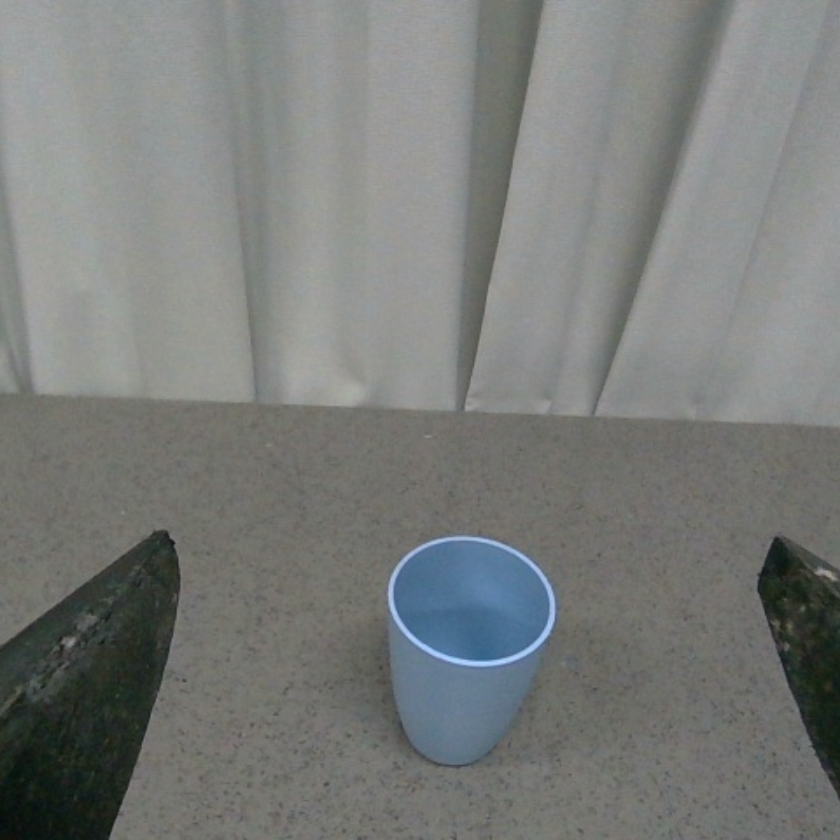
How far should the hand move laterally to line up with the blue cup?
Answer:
3.1 cm right.
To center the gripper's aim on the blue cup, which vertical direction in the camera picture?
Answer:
Down.
